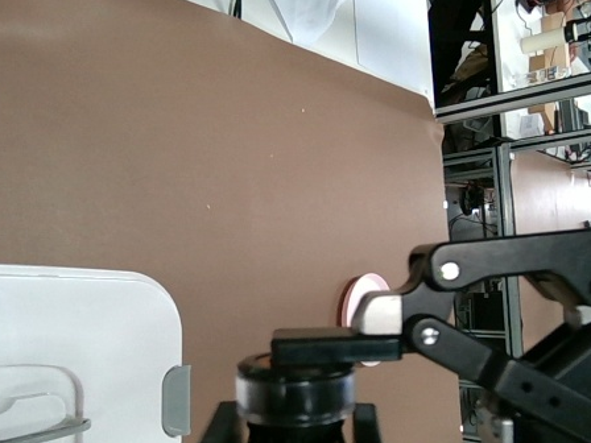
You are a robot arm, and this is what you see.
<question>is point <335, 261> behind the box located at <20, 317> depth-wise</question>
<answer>Yes.</answer>
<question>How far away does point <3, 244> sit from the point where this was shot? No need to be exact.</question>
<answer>514 millimetres.</answer>
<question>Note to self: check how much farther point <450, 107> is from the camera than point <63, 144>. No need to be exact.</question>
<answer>776 millimetres.</answer>
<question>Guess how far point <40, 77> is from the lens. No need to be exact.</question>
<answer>562 millimetres.</answer>
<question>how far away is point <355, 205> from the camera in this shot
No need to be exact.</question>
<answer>1016 millimetres.</answer>
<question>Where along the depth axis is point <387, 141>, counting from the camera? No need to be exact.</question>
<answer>1136 millimetres.</answer>
